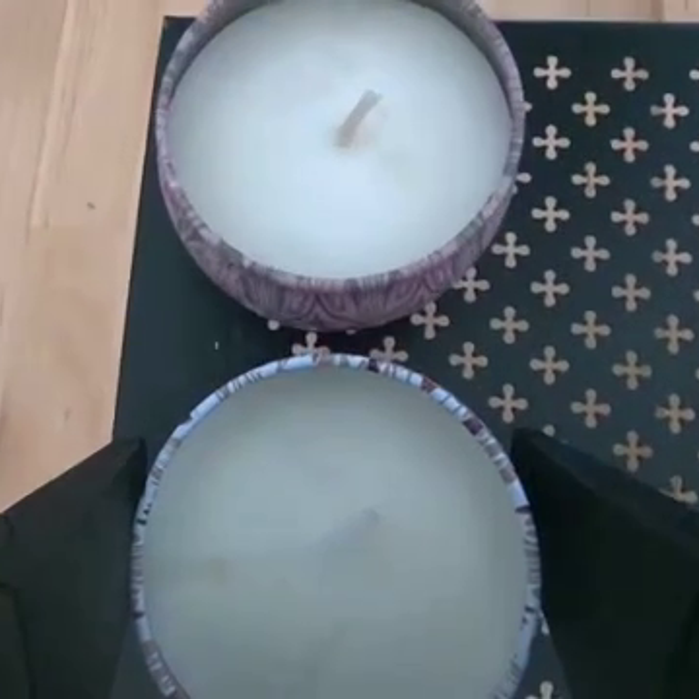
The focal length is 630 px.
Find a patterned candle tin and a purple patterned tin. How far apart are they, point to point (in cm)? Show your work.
Patterned candle tin: at (305, 301), depth ≈ 9.9 cm
Purple patterned tin: at (336, 573), depth ≈ 9.0 cm
Difference in the image plane ≈ 4.0 cm
Depth difference = 9.9 − 9.0 = 0.9 cm
Distance = √(difference in the image plane² + depth difference²) = √(4.0² + 0.9²) = 4.1 cm
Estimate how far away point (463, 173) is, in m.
0.100
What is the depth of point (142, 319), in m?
0.132
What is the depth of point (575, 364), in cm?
12.5
